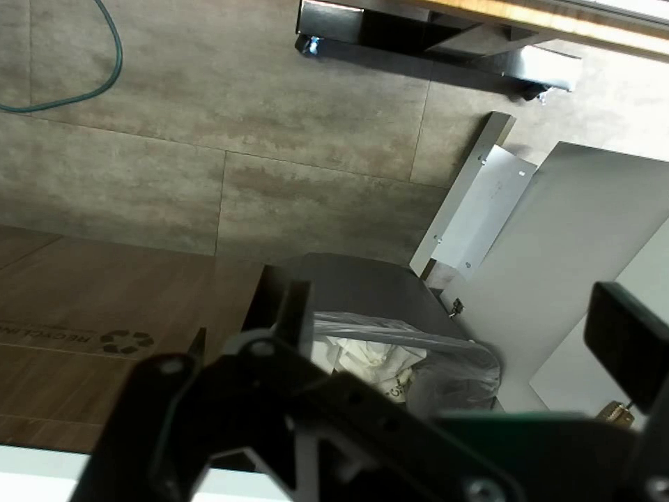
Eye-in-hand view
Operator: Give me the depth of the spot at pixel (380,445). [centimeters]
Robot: 8.0
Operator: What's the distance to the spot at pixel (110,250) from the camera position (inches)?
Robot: 48.6
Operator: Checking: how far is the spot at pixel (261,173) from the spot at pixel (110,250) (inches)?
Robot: 15.8
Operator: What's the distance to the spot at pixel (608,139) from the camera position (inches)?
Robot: 50.2
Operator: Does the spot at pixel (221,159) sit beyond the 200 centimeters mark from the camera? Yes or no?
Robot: no
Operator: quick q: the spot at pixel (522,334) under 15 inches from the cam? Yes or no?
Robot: no
